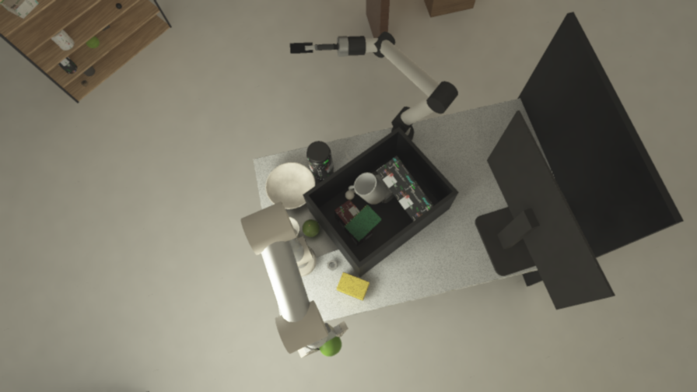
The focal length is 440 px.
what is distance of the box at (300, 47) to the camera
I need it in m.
1.57m
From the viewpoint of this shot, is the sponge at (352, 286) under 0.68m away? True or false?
false
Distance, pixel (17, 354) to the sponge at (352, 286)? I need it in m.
1.74m
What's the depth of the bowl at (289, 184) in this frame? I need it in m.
1.60m
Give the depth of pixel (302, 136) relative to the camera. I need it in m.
2.37m
